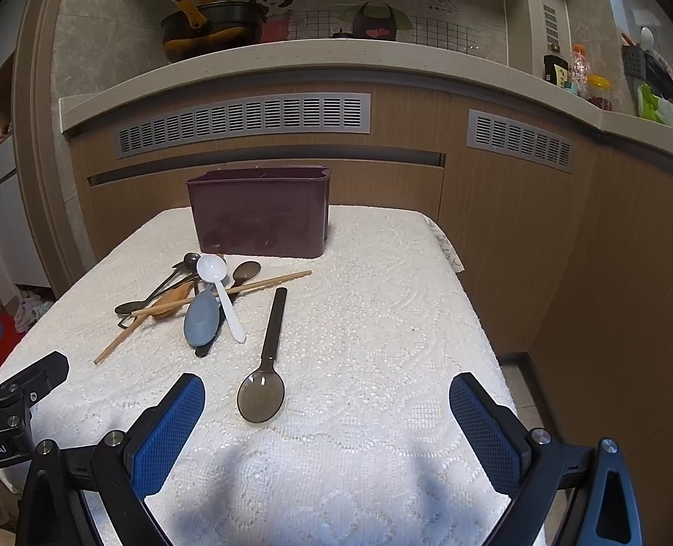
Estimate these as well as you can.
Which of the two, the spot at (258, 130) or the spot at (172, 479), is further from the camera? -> The spot at (258, 130) is further away.
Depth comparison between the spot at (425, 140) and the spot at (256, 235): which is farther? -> Farther: the spot at (425, 140)
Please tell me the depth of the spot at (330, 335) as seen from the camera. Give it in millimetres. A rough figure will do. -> It's 252 millimeters away.
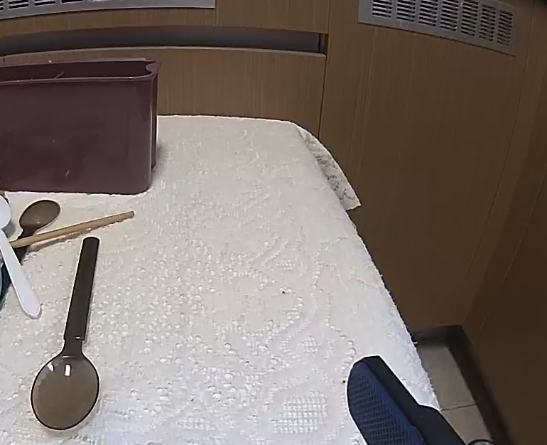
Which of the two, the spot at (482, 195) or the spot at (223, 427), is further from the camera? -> The spot at (482, 195) is further away.
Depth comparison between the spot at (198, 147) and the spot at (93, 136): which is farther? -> Farther: the spot at (198, 147)
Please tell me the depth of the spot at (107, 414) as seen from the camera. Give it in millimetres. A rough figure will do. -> It's 181 millimeters away.
